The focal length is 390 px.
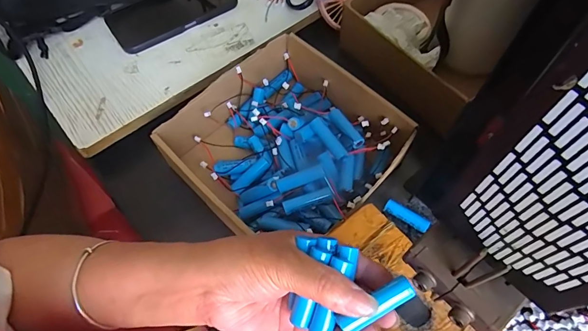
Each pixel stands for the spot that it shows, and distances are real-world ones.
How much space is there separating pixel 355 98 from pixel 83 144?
309mm

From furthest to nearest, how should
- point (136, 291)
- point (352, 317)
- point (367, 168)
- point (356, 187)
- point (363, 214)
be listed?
point (367, 168) > point (356, 187) > point (363, 214) > point (136, 291) > point (352, 317)

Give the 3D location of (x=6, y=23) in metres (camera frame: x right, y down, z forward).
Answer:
(-0.364, -0.179, 0.484)

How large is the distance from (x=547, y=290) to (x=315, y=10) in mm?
458

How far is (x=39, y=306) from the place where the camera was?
26.2 centimetres

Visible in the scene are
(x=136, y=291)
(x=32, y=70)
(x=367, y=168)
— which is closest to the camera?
(x=136, y=291)

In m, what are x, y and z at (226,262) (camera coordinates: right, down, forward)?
(-0.041, 0.058, 0.231)

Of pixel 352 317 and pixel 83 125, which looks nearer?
pixel 352 317

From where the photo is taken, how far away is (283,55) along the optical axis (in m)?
0.486

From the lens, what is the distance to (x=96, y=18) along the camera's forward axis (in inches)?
20.26

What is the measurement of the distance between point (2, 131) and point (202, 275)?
458mm

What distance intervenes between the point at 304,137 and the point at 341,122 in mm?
45

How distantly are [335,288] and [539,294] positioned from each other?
9.7cm

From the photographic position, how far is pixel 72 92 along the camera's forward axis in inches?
18.36

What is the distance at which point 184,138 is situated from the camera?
0.440 meters

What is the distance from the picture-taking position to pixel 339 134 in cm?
42.1

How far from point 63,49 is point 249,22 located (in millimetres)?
245

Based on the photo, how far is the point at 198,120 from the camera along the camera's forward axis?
442mm

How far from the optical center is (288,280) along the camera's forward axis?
0.221m

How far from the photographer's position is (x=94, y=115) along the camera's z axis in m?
0.446

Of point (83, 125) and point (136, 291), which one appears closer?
point (136, 291)

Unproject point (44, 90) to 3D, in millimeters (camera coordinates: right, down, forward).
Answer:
(-301, -91, 462)

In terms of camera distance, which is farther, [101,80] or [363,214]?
[101,80]
